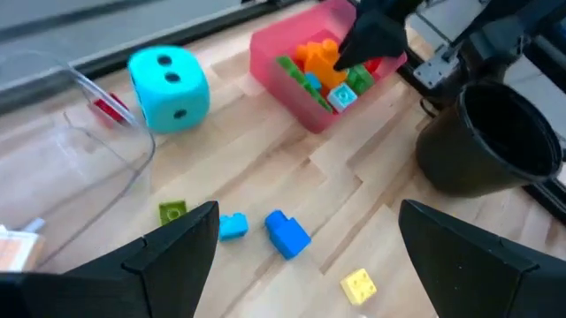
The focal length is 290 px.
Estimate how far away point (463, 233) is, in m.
0.076
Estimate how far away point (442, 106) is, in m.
0.581
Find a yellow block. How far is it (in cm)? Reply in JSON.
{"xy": [358, 286], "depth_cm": 35.4}
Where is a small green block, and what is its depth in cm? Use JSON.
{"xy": [172, 208], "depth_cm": 32.8}
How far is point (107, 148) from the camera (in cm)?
35.7
